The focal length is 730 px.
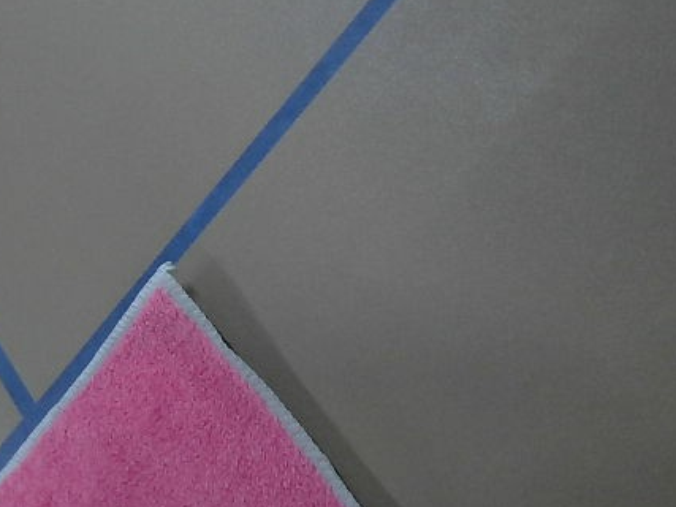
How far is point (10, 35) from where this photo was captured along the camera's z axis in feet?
1.31

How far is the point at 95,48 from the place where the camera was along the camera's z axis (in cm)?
36.8

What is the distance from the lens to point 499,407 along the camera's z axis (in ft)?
0.82

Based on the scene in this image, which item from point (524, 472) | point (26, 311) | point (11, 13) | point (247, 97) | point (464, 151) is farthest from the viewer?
point (11, 13)

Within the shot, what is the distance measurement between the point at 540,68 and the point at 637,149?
0.04 metres

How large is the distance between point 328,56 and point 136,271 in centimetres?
12.7

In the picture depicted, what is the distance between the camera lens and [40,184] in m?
0.36

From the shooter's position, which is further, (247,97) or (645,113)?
(247,97)

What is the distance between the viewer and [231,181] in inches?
12.44

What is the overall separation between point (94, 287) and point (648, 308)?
23.4 cm

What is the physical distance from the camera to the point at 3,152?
0.38m

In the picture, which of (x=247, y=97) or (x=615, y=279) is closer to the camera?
(x=615, y=279)

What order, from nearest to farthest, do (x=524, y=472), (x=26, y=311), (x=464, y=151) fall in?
(x=524, y=472)
(x=464, y=151)
(x=26, y=311)

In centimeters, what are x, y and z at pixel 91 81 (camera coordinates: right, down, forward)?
(-12.5, -8.7, 36.5)

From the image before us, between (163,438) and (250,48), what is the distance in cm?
17.4

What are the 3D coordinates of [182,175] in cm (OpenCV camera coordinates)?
(-7.0, -3.6, 32.8)

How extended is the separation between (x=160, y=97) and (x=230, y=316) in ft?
0.38

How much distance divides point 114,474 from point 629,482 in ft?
0.67

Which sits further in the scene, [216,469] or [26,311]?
[26,311]

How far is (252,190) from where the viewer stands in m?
0.31

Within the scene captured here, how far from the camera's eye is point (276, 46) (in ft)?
1.05

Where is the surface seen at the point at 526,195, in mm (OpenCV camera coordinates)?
(65, -20, 262)

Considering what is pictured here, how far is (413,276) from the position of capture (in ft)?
0.90
